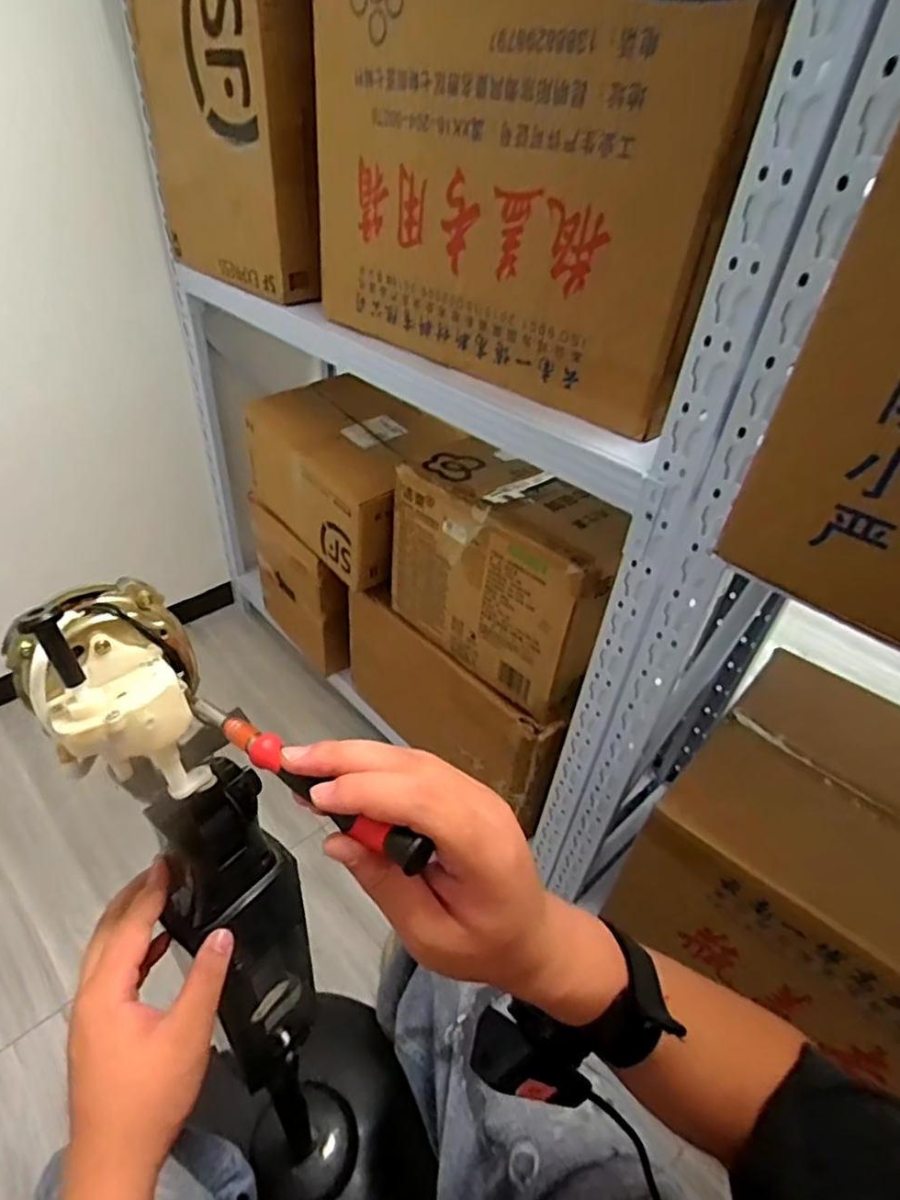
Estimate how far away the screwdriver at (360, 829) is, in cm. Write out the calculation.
Opposite edges: (191, 705), (427, 864)
Real size across the view ≈ 12.6 cm
Apparent size = √((427 - 191)² + (864 - 705)²) = 285 px
Focal length ≈ 640 px
Depth = focal length × real size / apparent size = 640 × 12.6 / 285 = 28.3 cm
